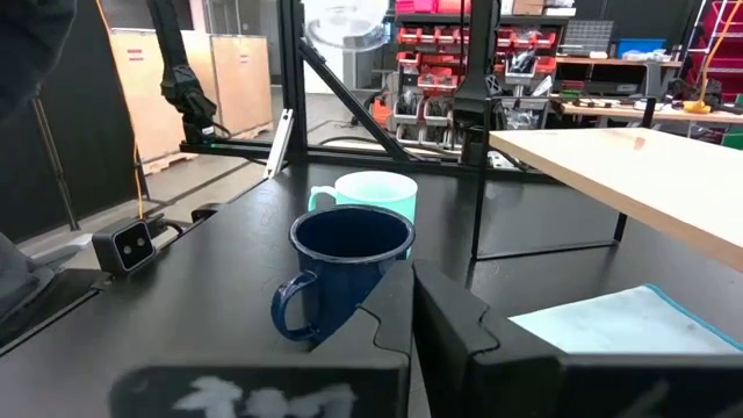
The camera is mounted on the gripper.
Ranked by vertical place in the image, with rank 1 nearest the top edge, which of the handle at x=290, y=288 or the turquoise mug at x=380, y=189 has the higher-numbered rank?
The handle
To place a caption next to the handle at x=290, y=288 inside the gap between the handle at x=290, y=288 and the gripper, should it sit to the right or left of the handle at x=290, y=288?
Right
